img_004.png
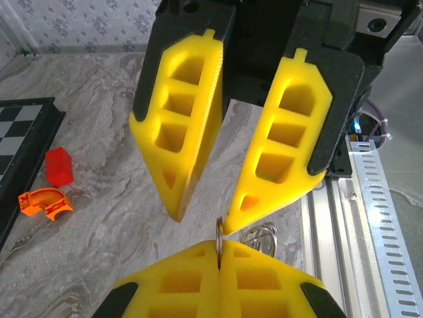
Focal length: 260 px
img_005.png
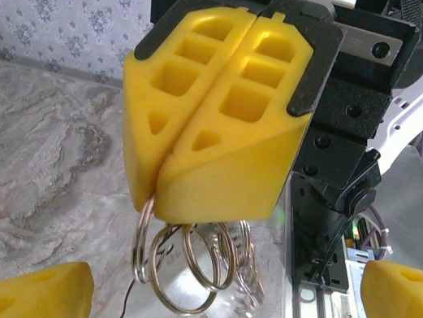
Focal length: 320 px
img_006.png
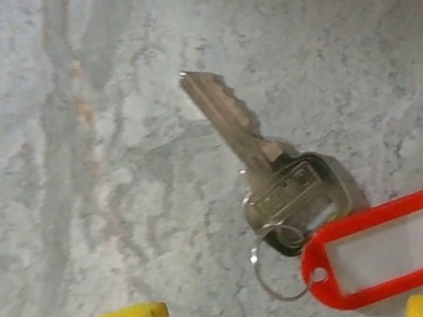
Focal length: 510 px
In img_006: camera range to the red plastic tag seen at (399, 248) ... 12.2 cm.
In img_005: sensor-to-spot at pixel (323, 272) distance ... 38.4 cm.
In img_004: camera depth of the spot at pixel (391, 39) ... 10.0 cm.
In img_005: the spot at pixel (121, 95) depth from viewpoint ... 63.9 cm.
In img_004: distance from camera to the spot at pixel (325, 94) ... 8.3 cm.
